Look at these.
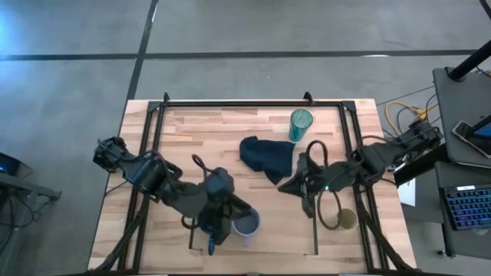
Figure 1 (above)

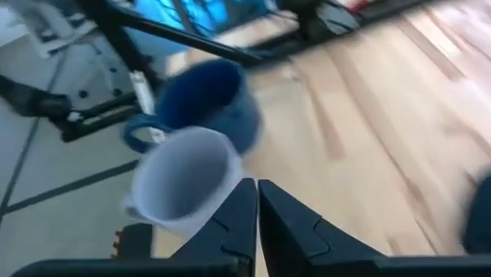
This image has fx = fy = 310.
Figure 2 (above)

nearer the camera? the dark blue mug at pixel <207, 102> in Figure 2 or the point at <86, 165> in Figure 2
The dark blue mug at pixel <207, 102> in Figure 2
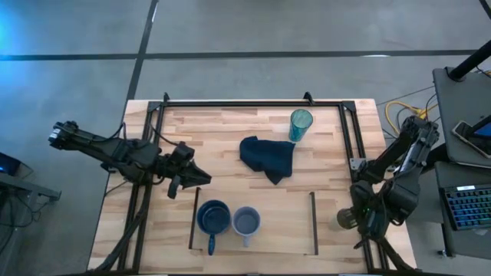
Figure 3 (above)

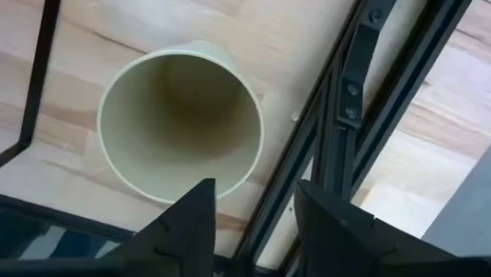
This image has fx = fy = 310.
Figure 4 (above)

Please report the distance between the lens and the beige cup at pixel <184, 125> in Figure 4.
0.234 m
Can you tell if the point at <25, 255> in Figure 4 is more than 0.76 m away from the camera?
No
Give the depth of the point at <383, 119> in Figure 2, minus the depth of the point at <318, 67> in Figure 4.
0.232 m
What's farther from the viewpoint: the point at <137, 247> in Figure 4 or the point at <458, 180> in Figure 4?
The point at <458, 180> in Figure 4
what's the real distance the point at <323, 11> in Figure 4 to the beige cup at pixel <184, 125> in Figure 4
0.152 m
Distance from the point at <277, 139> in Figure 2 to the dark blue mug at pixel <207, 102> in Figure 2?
0.226 m
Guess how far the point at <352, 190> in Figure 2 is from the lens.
0.456 m
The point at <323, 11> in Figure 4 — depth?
0.263 m
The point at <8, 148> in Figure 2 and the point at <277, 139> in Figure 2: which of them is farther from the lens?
The point at <8, 148> in Figure 2
